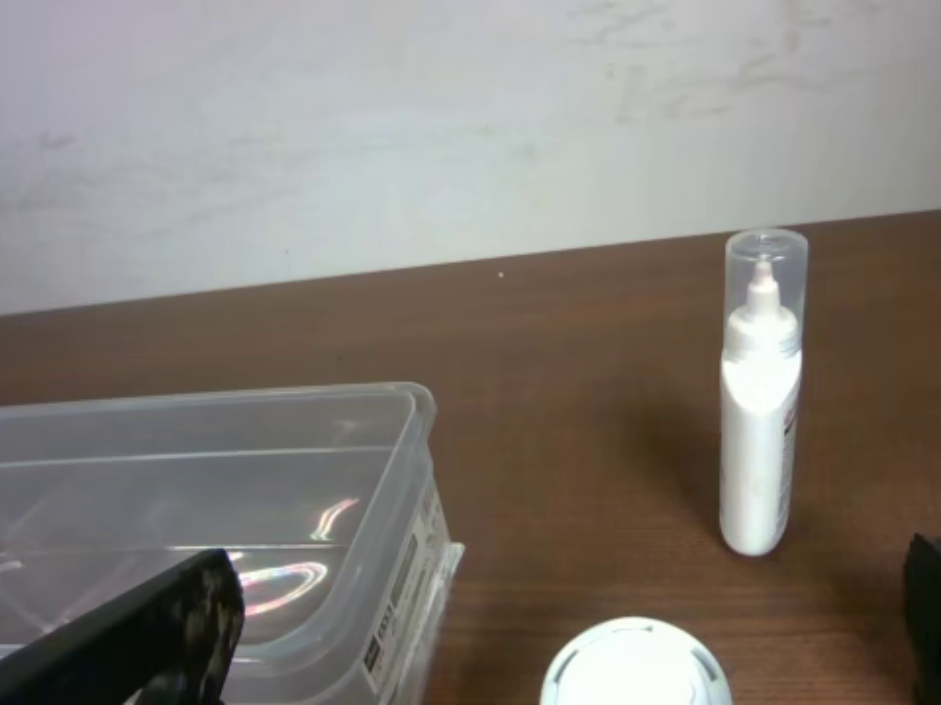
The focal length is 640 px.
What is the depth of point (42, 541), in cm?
35.6
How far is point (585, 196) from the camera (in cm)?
59.8
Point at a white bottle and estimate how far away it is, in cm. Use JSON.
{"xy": [761, 359], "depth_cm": 24.6}
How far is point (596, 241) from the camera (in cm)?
62.0
